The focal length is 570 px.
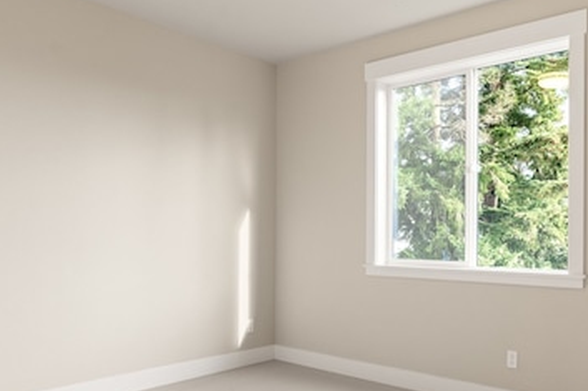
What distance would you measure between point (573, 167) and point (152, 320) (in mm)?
3112

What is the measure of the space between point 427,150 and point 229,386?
2.31 m

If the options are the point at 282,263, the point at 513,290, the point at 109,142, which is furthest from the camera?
the point at 282,263

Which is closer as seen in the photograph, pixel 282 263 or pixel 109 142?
pixel 109 142

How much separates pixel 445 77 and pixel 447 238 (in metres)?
1.20

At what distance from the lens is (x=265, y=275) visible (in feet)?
16.9

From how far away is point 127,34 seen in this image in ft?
14.1

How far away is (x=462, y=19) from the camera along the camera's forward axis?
3.92 metres

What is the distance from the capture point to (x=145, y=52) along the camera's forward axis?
173 inches

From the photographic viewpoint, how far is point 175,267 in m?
4.49

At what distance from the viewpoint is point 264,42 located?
475cm

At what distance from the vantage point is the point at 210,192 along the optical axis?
15.6 ft

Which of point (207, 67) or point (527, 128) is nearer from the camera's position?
point (527, 128)

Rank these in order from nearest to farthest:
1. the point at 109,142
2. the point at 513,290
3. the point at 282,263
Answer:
1. the point at 513,290
2. the point at 109,142
3. the point at 282,263

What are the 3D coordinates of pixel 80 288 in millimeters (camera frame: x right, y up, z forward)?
(-1412, -632, 3964)

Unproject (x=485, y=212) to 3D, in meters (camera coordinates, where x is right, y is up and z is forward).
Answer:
(1.35, -0.12, 3.89)

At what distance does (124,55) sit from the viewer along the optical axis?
4.27 meters

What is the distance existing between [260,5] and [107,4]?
1.05 meters

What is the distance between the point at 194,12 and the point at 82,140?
1.18 metres

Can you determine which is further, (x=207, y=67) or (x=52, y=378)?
(x=207, y=67)

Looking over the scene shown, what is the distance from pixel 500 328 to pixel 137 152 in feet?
9.32

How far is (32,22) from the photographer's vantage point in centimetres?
383

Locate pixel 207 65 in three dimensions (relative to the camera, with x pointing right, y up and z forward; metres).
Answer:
(-0.68, 1.04, 4.79)
